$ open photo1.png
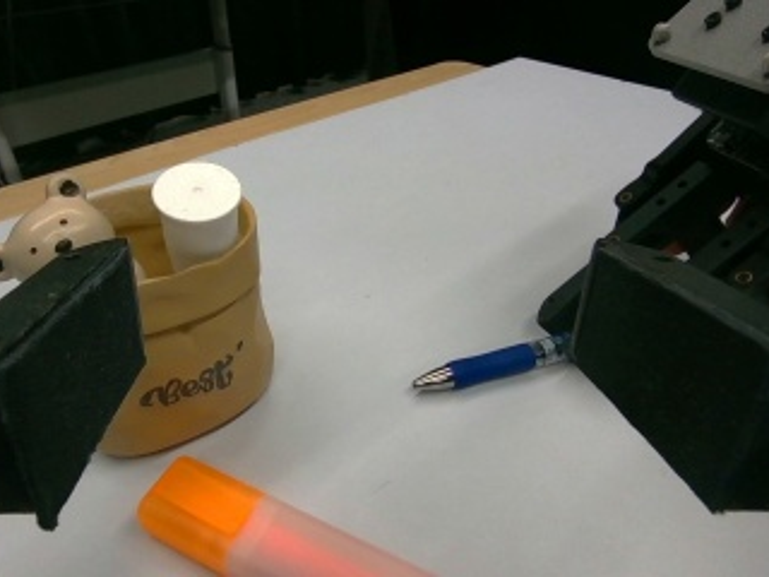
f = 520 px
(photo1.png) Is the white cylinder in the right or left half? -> left
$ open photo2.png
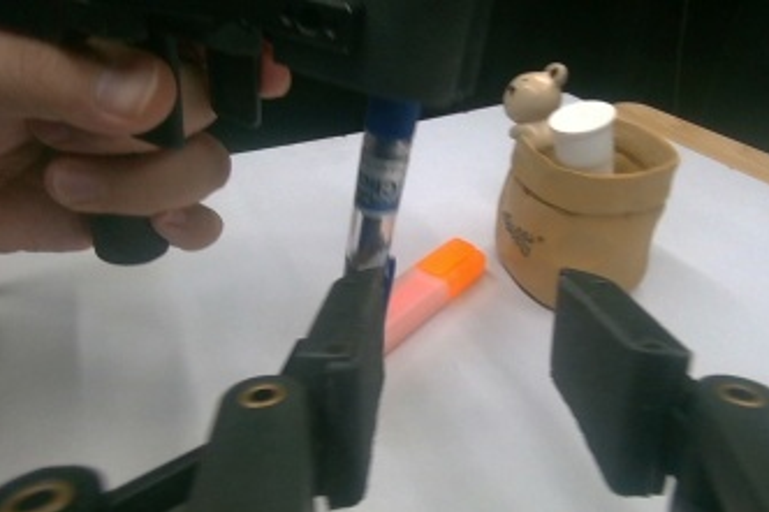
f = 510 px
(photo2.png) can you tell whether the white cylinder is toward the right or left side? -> right
